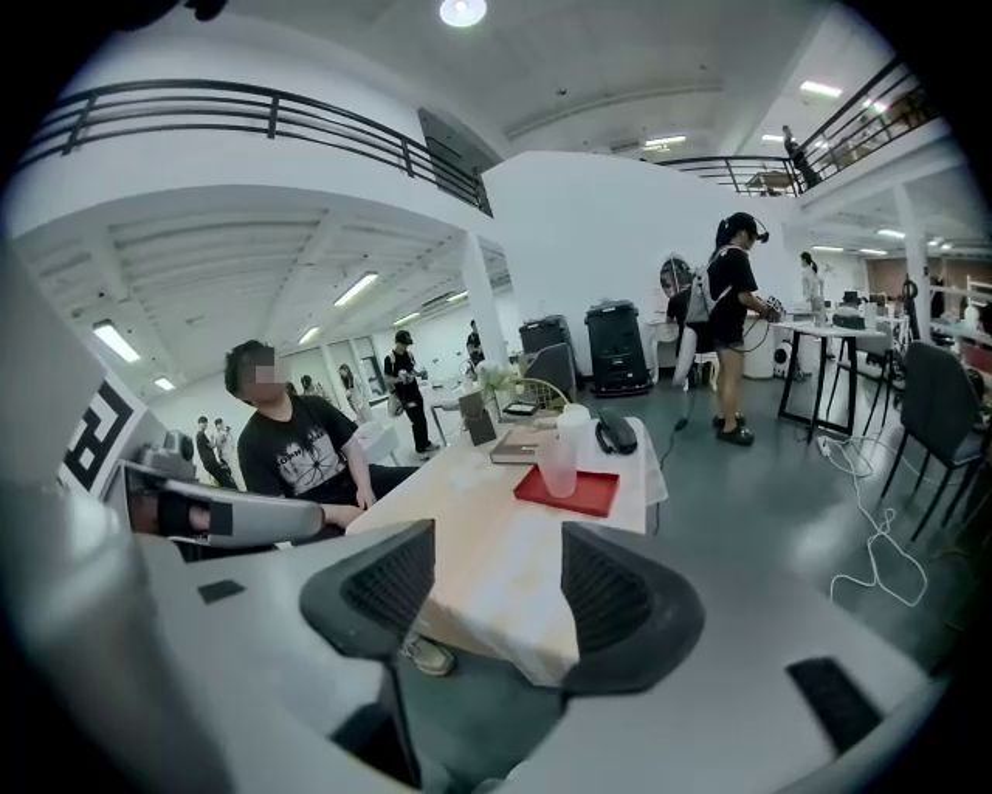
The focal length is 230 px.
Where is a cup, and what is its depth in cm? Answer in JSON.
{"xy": [555, 456], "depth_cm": 41.1}
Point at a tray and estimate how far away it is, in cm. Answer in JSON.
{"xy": [594, 492], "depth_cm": 41.1}
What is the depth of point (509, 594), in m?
0.268
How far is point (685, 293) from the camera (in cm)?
186.6
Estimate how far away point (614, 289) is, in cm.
272.0
